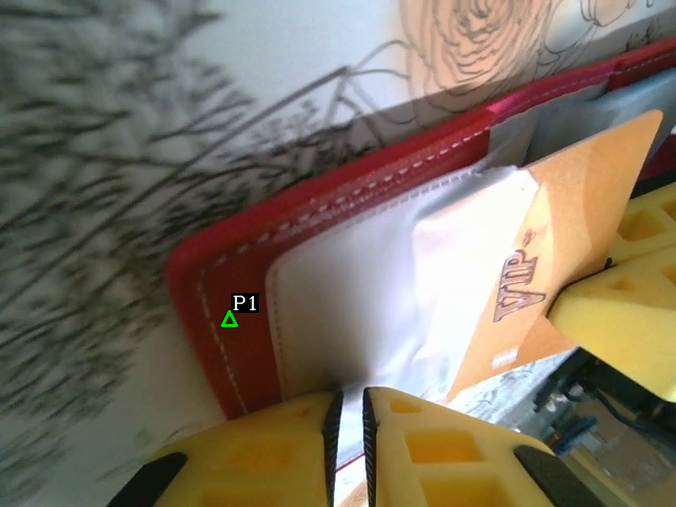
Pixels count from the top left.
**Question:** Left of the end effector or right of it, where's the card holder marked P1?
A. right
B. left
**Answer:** B. left

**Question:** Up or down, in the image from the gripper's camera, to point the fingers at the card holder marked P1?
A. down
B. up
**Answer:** B. up

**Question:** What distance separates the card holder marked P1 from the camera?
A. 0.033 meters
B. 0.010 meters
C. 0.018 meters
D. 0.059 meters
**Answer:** D. 0.059 meters

